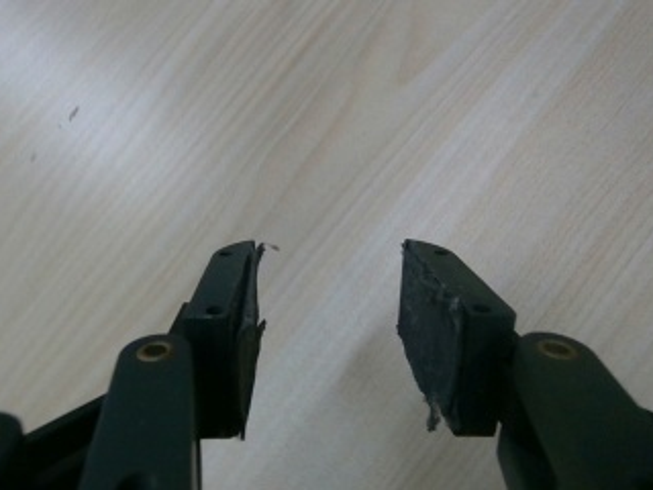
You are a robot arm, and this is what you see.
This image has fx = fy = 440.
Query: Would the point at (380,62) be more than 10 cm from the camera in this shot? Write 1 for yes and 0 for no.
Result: 1
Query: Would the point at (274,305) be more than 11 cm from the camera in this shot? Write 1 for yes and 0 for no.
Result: 1
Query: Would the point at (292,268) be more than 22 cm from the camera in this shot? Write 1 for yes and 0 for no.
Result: 0
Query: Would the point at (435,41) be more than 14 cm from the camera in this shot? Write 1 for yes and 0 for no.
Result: 1
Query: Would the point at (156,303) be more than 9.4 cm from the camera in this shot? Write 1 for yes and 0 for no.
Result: 1
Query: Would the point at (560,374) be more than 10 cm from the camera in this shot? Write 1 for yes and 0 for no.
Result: 0
